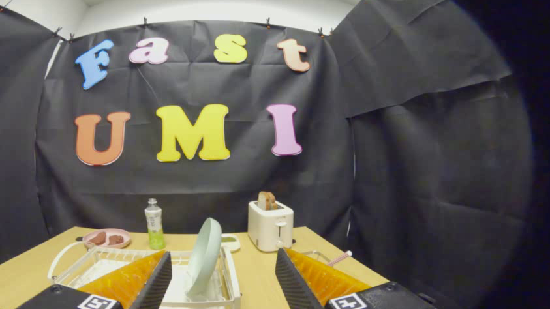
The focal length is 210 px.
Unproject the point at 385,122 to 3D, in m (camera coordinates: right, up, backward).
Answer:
(0.554, 0.187, -0.912)

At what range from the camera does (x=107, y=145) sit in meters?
0.754

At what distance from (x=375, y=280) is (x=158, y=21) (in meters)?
1.665

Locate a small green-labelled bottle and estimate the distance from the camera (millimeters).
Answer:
[154, 225], 585 millimeters

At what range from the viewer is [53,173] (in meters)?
0.574

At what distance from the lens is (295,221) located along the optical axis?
3.409ft

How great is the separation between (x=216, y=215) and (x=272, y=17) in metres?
1.463

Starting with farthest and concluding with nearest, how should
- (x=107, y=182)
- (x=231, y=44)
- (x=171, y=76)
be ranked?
1. (x=231, y=44)
2. (x=171, y=76)
3. (x=107, y=182)

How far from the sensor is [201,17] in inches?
38.55

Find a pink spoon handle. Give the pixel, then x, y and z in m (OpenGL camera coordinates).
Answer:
(340, 257), at (0.147, -0.230, -0.363)

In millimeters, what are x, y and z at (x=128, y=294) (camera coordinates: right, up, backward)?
(-65, -78, -59)

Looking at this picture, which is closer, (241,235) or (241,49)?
(241,235)

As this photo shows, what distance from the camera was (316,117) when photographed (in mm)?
1151

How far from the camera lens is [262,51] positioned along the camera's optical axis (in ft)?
3.622

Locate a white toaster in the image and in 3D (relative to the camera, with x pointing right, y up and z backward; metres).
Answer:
(270, 225), at (-0.007, -0.255, -0.635)

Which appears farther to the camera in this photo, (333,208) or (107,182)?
(333,208)

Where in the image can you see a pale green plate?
[203, 255]

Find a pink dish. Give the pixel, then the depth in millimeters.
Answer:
[111,241], 505 millimeters

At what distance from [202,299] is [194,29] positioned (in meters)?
1.407

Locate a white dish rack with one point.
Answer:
(229, 296)

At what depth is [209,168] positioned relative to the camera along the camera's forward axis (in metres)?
0.931

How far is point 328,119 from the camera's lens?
115.7 centimetres

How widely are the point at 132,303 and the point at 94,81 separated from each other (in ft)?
3.943
